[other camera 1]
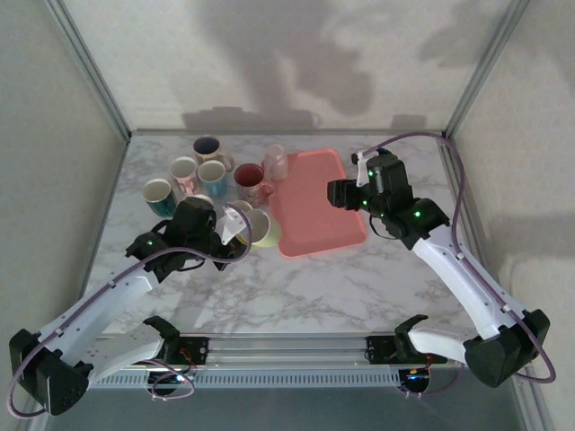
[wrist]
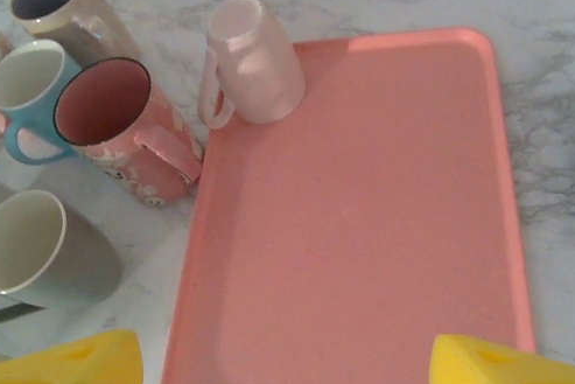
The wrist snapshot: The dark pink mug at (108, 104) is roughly 8 centimeters across.
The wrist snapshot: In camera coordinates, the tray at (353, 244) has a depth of 38 centimeters.
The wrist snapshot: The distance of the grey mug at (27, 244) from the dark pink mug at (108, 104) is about 14 centimeters.
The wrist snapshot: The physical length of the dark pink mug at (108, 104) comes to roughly 14 centimeters.
